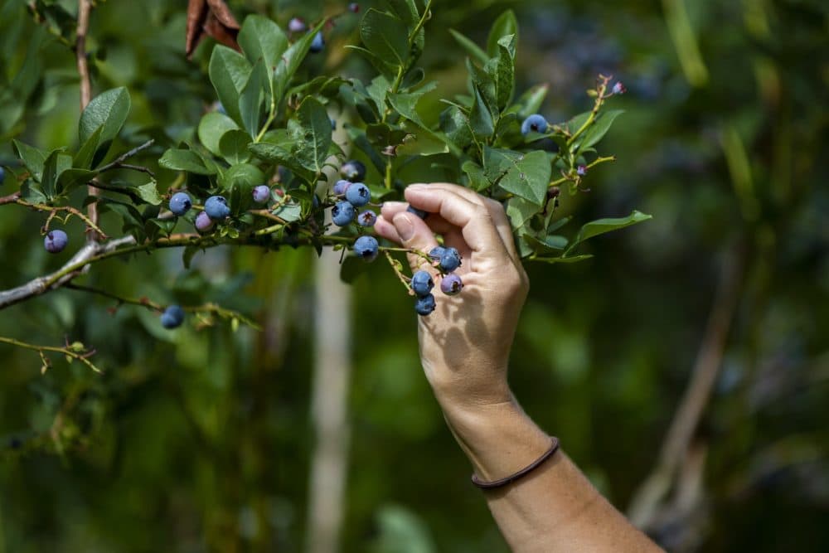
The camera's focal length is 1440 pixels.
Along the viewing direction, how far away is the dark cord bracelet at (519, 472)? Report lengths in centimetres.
98.3 cm
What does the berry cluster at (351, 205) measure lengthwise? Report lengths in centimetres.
6.2 cm
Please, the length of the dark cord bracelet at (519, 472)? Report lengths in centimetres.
6.0 cm
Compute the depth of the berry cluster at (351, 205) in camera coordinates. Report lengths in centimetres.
88.2 cm
